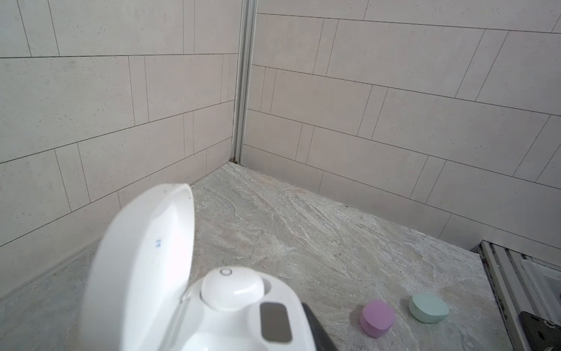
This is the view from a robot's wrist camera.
Query: Report the depth value at the table at [301, 230]. Answer in centimetres. Answer in a sentence.
Result: Measured from the camera, the table at [301, 230] is 62 cm away.
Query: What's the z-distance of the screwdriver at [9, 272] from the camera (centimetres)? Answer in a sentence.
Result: There isn't a screwdriver in this view.
